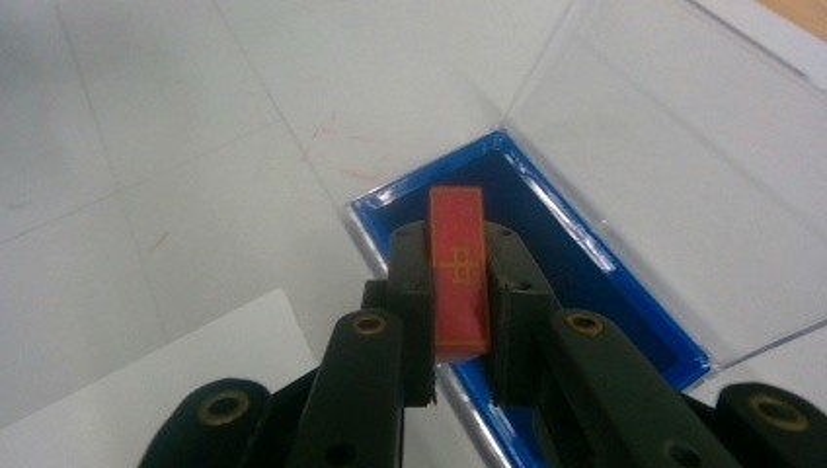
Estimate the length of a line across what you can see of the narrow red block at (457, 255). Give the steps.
Physical span ~ 3.7 cm
Opposite edges: (454, 188), (464, 360)
Span in pixels = sqrt((464 - 454)**2 + (360 - 188)**2) = 172 px
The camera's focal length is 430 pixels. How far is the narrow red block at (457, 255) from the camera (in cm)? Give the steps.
Distance from the camera = focal length * physical span / span in pixels = 430 * 3.7 / 172 = 9.2 cm
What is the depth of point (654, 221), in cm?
19.9
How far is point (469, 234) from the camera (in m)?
0.09
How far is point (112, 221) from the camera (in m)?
0.21
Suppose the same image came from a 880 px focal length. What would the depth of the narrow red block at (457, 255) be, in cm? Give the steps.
Distance from the camera = focal length * physical span / span in pixels = 880 * 3.7 / 172 = 18.9 cm
